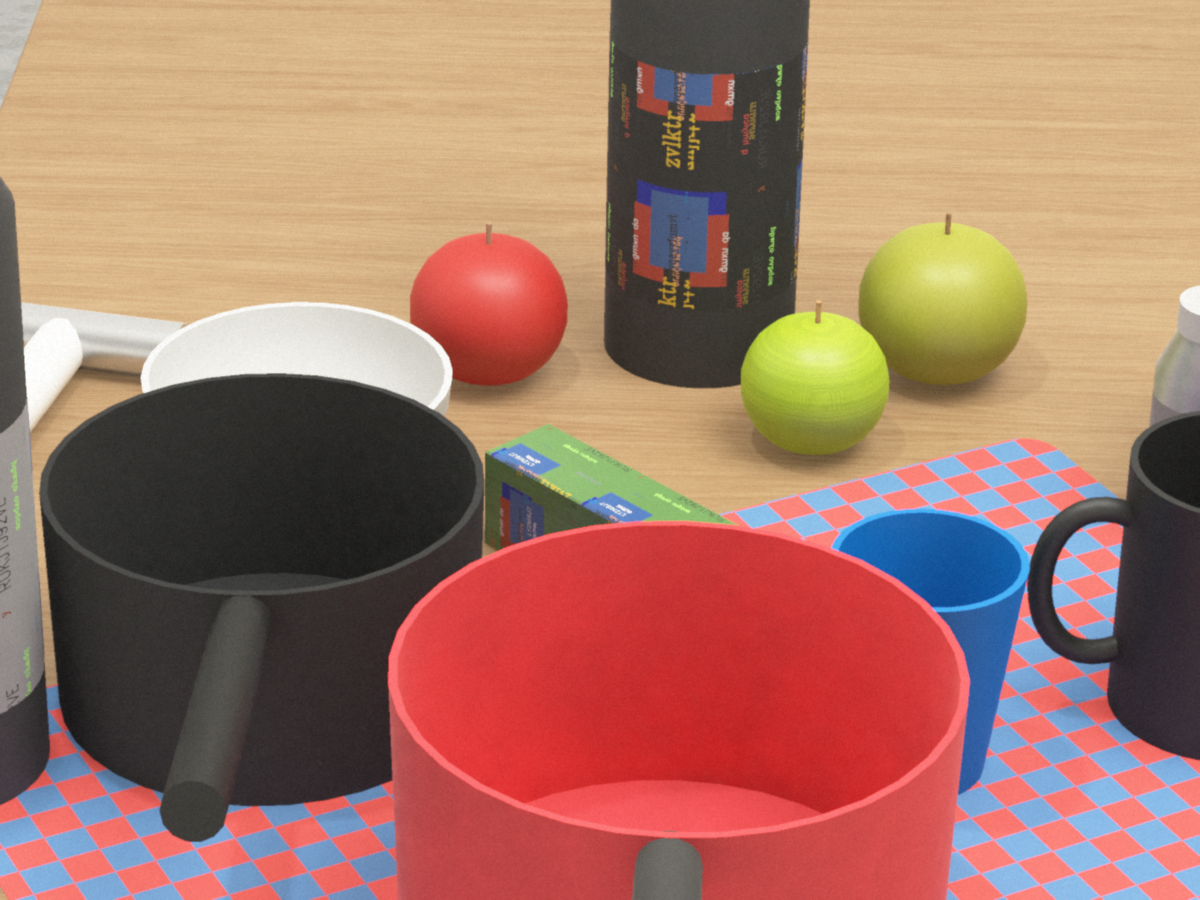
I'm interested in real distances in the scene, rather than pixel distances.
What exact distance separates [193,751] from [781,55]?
53.4cm

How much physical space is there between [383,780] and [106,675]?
0.112m

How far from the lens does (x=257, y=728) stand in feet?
4.653

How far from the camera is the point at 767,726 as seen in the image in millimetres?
1429

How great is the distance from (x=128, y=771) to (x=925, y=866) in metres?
0.330

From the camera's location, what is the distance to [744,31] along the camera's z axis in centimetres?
164.5

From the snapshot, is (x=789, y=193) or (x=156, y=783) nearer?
(x=156, y=783)

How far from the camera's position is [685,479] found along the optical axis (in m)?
1.657

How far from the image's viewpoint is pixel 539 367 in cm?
171.6

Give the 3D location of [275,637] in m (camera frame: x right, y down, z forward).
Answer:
(-0.119, 0.069, 1.398)

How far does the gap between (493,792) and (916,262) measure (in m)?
0.524

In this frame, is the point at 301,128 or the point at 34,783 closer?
the point at 34,783

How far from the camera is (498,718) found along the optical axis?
1.407 meters

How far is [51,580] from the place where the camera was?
4.755 ft

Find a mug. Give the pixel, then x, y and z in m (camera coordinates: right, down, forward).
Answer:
(1146, 589), at (0.209, 0.053, 1.457)

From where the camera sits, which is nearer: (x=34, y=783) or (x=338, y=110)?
(x=34, y=783)

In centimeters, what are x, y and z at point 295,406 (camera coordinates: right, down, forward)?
(-12.3, -1.8, 153.8)

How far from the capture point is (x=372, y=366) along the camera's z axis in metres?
1.673
